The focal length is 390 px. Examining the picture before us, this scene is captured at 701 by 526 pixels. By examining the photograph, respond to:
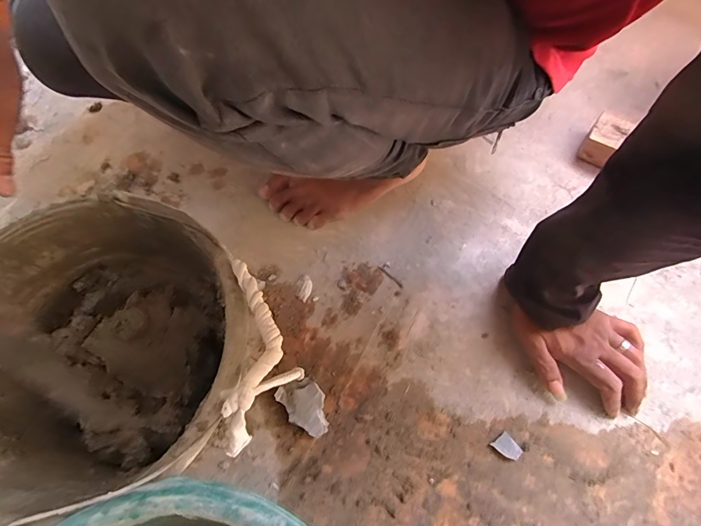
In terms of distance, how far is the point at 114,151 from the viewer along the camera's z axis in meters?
0.563

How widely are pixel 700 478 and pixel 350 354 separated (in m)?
0.371

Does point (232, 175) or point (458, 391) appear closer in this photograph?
point (458, 391)

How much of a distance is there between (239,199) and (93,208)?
0.211 m

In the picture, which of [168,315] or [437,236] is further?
[437,236]

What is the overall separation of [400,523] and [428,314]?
21.4cm

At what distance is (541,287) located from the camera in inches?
15.78

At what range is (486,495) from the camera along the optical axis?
15.17 inches

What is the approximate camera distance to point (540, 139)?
0.578 metres

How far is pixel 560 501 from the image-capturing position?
382 millimetres

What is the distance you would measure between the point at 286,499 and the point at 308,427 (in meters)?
0.069

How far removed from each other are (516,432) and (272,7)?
427 mm

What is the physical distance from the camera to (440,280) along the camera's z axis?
1.586ft

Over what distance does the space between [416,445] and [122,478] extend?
0.873 feet

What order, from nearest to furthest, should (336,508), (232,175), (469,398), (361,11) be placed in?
(361,11), (336,508), (469,398), (232,175)

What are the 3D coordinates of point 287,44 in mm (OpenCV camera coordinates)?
(-27, -95, 170)

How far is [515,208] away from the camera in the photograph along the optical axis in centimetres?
52.4

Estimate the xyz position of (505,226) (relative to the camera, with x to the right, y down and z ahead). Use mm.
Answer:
(203, -48, 512)

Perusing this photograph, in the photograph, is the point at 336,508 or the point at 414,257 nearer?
the point at 336,508

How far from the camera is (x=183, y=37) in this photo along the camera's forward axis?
6.02 inches

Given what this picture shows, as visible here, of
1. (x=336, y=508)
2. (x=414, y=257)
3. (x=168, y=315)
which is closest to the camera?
(x=168, y=315)

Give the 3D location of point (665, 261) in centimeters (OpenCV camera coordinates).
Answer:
(27.5, -0.1, 34.3)

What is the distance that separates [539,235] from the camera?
0.402m
